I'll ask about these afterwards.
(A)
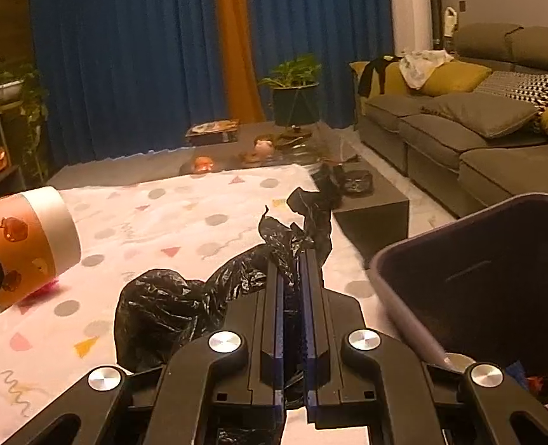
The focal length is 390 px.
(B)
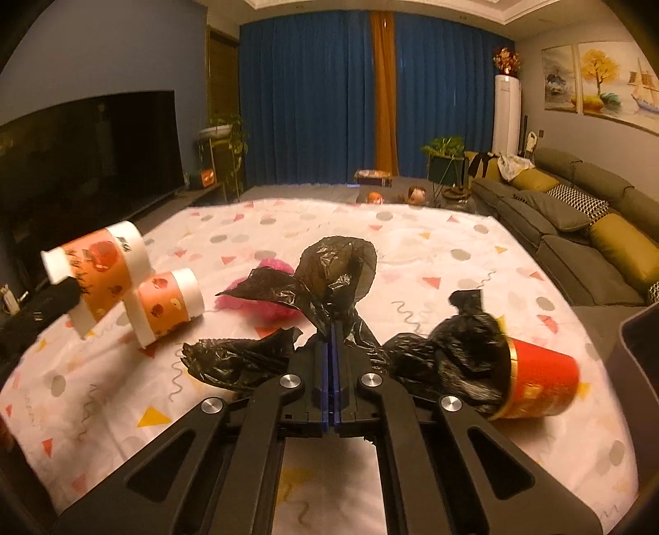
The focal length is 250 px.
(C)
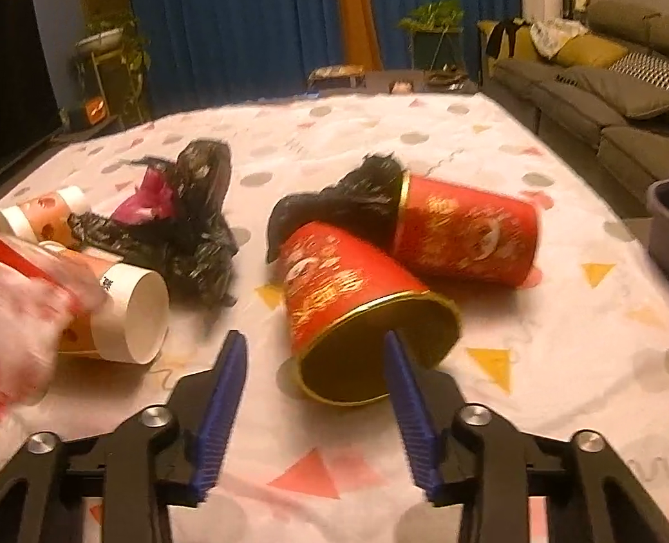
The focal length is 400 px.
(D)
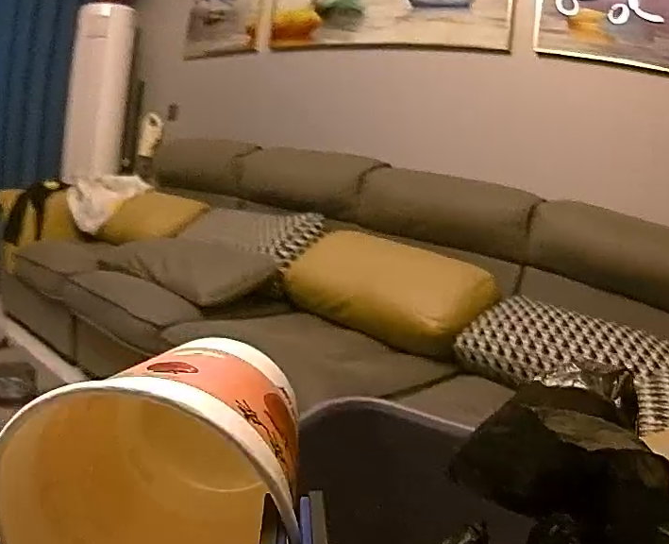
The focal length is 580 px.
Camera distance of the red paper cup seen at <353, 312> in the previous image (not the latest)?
About 0.15 meters.
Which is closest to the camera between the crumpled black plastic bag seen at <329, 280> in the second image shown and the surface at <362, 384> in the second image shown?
The surface at <362, 384> in the second image shown.
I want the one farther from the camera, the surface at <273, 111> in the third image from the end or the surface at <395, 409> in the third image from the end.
The surface at <273, 111> in the third image from the end.
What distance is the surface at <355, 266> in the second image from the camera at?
About 0.13 meters.
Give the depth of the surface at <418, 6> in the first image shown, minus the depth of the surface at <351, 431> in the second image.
2.67 meters.
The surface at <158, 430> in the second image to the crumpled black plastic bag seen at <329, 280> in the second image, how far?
About 0.18 meters.
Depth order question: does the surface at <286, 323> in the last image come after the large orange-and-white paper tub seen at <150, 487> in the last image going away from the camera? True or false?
True.
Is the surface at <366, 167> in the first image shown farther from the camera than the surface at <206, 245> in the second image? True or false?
True.
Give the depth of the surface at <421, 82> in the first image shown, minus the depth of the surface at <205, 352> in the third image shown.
2.17 meters.
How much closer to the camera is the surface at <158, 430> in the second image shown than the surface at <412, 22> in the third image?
1.04 meters.
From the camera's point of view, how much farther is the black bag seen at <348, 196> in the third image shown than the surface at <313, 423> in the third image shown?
About 0.05 meters.
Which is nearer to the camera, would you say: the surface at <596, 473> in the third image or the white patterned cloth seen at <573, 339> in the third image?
The surface at <596, 473> in the third image.
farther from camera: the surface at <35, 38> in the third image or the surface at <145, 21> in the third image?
The surface at <145, 21> in the third image.
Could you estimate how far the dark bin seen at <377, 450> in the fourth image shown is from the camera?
About 0.40 meters.
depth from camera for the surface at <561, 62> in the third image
About 1.89 meters.
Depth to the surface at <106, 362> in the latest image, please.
About 1.81 meters.
